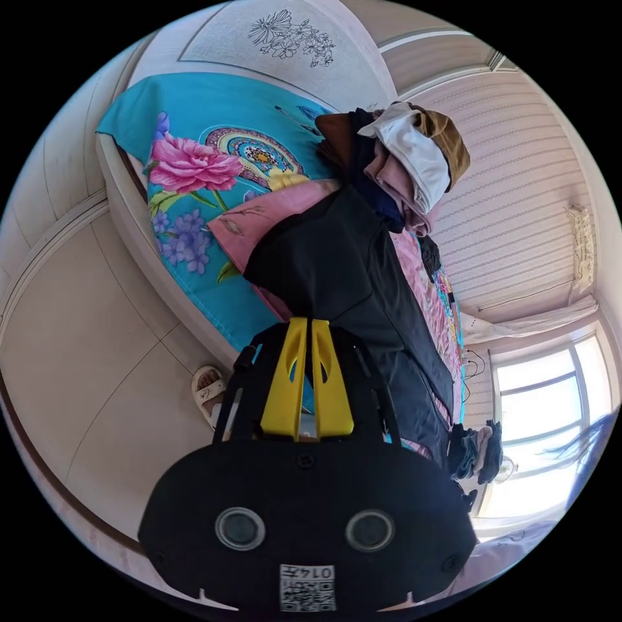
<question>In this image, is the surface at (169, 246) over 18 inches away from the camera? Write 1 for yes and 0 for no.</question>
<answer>0</answer>
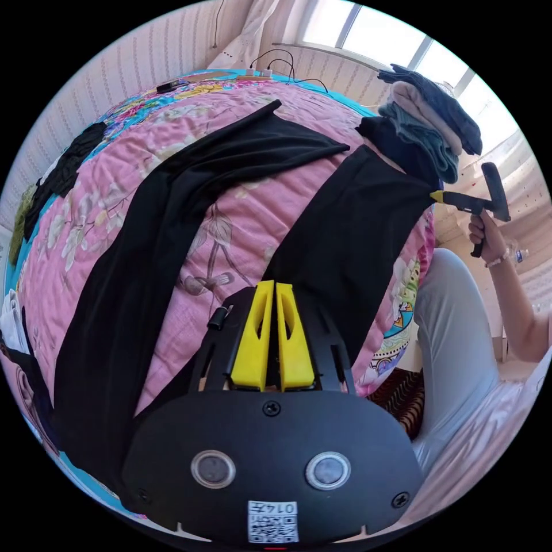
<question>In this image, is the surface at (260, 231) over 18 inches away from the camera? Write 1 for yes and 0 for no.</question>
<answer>0</answer>
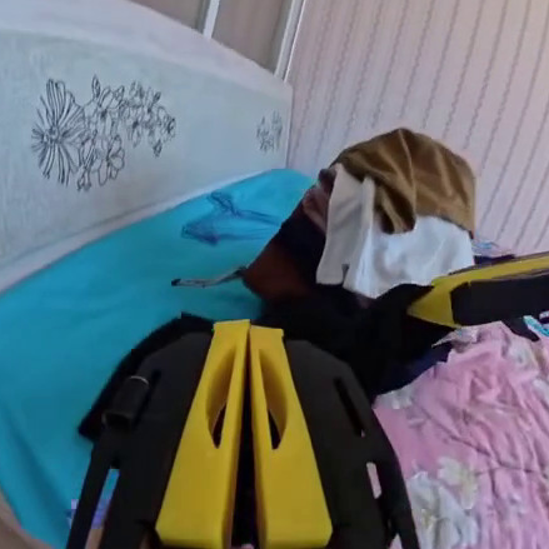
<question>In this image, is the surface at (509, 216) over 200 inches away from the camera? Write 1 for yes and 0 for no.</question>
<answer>0</answer>
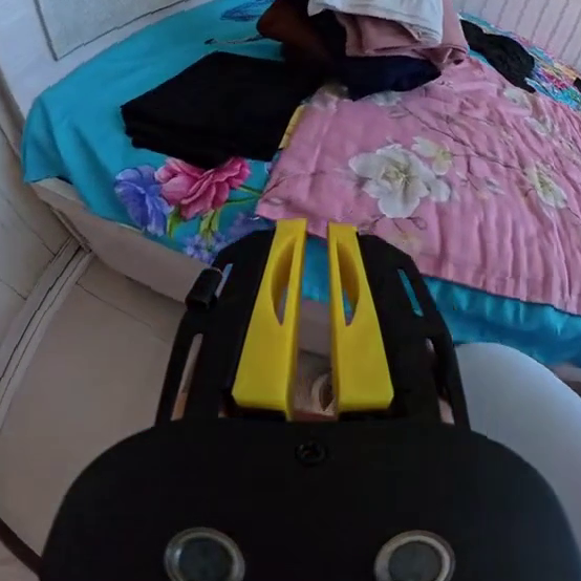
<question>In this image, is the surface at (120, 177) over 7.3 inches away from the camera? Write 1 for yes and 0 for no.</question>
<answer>1</answer>
